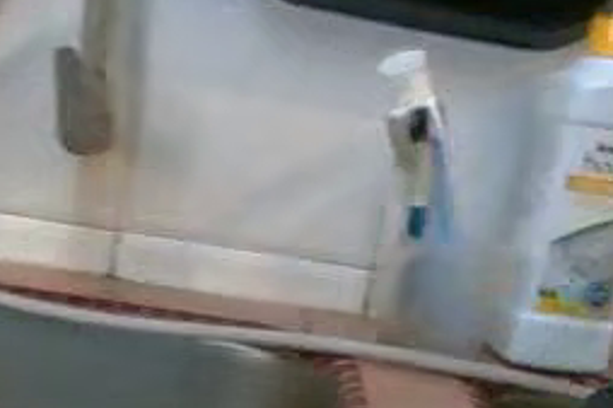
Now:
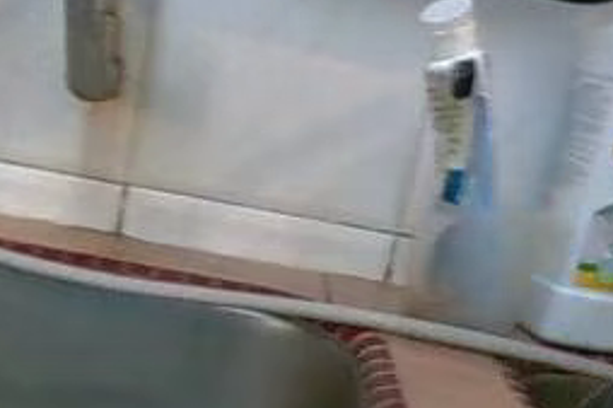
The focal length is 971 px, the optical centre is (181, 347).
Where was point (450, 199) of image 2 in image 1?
[413, 234]
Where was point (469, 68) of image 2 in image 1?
[421, 115]
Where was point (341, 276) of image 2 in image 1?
[319, 309]
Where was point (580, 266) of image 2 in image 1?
[540, 293]
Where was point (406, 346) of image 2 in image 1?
[378, 371]
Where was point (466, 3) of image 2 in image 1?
[420, 56]
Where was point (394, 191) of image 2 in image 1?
[365, 229]
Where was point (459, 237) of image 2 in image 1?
[424, 269]
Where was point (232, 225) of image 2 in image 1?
[218, 265]
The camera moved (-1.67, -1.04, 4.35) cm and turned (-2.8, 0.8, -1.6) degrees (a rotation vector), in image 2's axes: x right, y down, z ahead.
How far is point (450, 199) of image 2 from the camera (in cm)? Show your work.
In image 1: (413, 234)
Lens distortion: small
Corrected for the turn = (413, 234) rotated by (2.8, -0.8, 1.6) degrees = (404, 192)
Parallax in x = 404 - 450 = -46 px
Pixels from centre = 404 - 181 = 223 px
Depth = (focal length * move right - pixels from centre * move ahead) / parallax = (971 * (-1.67) - 223 * 4.35) / (-46) = (-1621.57 - 970.05) / (-46) = -2591.62 / (-46) = 56.3 cm
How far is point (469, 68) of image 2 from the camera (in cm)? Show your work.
In image 1: (421, 115)
Lens distortion: small
Corrected for the turn = (421, 115) rotated by (2.8, -0.8, 1.6) degrees = (417, 72)
Parallax in x = 417 - 469 = -52 px
Pixels from centre = 417 - 181 = 236 px
Depth = (focal length * move right - pixels from centre * move ahead) / parallax = (971 * (-1.67) - 236 * 4.35) / (-52) = (-1621.57 - 1026.6) / (-52) = -2648.17 / (-52) = 50.9 cm
